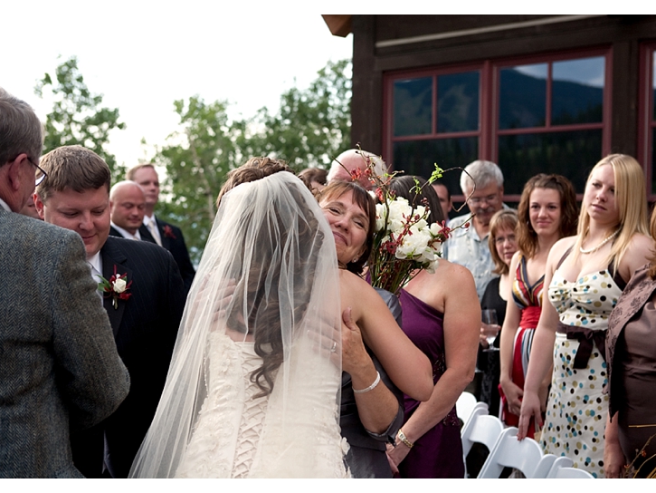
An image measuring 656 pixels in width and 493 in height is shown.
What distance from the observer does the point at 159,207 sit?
77.2ft

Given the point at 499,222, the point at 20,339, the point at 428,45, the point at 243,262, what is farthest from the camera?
the point at 428,45

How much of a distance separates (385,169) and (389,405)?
113 cm

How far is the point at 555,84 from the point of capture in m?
7.94

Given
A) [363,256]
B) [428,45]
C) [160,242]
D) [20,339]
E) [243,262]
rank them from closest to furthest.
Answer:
[20,339], [243,262], [363,256], [160,242], [428,45]

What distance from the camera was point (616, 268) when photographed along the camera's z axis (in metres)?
3.78

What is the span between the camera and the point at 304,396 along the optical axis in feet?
7.16

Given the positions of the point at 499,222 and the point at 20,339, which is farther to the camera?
the point at 499,222

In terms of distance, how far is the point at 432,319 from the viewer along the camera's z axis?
312 centimetres

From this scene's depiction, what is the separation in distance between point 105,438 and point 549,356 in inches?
103

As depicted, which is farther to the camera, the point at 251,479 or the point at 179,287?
the point at 179,287

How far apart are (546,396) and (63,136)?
12.9m

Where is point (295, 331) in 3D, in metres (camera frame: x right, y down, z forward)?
(-0.10, 0.26, 2.22)

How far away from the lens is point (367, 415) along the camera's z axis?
2342mm

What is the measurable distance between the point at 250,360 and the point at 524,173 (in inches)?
260

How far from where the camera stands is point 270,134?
26.8 m

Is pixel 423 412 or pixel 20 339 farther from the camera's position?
pixel 423 412

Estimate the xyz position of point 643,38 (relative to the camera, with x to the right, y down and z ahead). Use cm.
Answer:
(319, -210, 720)

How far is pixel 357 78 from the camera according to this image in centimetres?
922

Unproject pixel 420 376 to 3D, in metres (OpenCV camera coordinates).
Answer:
(0.30, 0.43, 2.35)

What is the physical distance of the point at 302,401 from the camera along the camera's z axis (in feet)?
7.14

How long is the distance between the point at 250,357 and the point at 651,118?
6.39 meters

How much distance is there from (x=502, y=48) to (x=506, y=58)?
126mm
